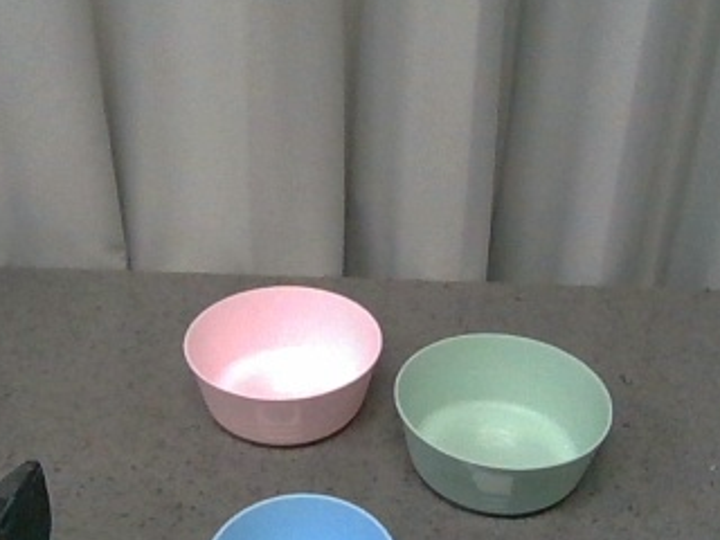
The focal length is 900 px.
How far does the spot at (658, 473) sit from the spot at (385, 167), in cm? Leave out the unit. Answer: 29.4
What's the straight distance from the spot at (543, 437) over to the spot at (613, 64), in cm? Leave out the unit. Answer: 27.3
Check which of the spot at (385, 167) and the spot at (543, 437) is farther from the camera. Answer: spot at (385, 167)
Could you check if the spot at (586, 160) is closer to the camera than 100 centimetres? Answer: yep
